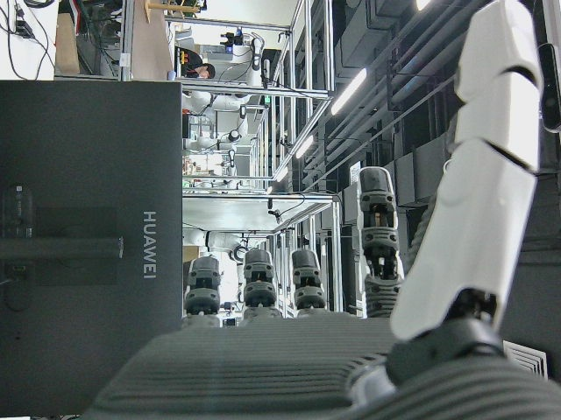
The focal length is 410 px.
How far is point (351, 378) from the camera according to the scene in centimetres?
7.4

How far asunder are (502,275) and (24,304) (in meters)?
0.72

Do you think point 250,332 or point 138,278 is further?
point 138,278

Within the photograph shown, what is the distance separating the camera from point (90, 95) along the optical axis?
25.67 inches

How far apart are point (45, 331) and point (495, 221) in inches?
28.34

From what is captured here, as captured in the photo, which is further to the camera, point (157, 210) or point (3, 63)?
point (3, 63)

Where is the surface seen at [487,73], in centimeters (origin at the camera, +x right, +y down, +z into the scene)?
(5.7, -3.9, 11.3)

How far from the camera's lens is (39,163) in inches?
25.10

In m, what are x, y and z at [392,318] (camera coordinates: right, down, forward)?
(0.023, 0.022, 0.085)

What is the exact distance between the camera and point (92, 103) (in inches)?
25.64

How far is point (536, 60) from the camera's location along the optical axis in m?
0.11

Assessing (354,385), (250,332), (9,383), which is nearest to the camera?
(354,385)

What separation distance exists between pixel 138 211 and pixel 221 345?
604mm

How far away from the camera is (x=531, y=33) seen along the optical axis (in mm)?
117

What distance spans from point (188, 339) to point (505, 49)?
0.377 feet

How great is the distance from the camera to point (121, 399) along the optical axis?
0.310 feet

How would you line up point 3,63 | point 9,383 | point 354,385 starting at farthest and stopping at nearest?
point 3,63 > point 9,383 > point 354,385

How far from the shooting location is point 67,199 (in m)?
0.64

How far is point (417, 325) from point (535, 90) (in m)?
0.08

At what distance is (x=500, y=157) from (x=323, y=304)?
0.543 ft

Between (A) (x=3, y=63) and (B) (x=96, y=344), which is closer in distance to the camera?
(B) (x=96, y=344)

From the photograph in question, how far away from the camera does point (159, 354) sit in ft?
0.29

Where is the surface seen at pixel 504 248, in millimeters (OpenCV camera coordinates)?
(42, 7, 77)
